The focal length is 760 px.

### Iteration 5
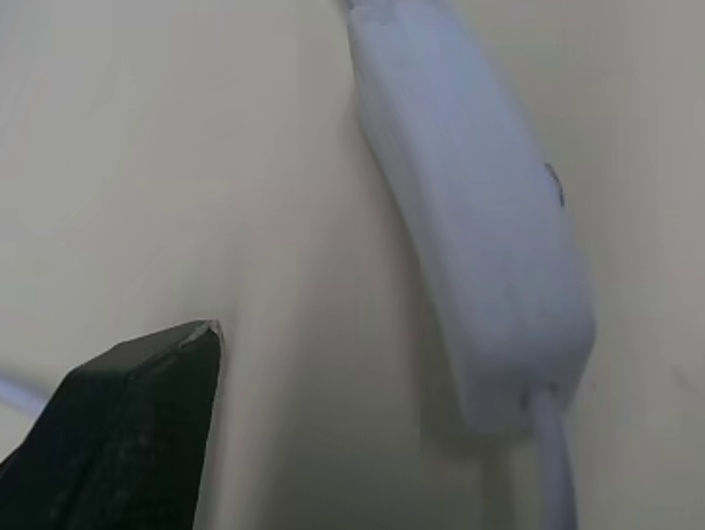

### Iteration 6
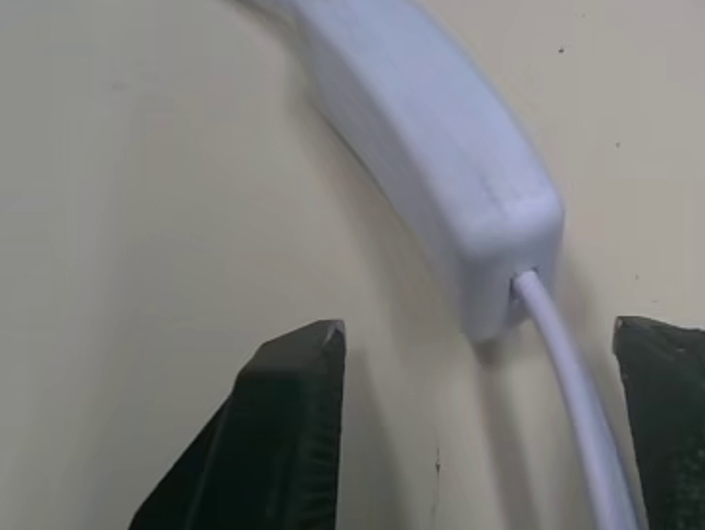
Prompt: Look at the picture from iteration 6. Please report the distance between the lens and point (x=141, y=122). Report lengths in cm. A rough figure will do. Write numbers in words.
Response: fourteen centimetres

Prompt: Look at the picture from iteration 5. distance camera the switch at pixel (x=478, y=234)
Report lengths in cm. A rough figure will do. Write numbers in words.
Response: nine centimetres

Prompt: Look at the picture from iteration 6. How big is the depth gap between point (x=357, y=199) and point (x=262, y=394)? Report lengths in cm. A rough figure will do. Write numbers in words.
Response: five centimetres

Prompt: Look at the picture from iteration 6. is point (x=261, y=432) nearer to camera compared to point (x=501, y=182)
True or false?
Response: true

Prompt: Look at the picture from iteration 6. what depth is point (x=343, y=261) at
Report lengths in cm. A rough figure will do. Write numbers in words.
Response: twelve centimetres

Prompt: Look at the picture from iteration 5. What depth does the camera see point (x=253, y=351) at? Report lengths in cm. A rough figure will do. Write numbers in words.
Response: eleven centimetres

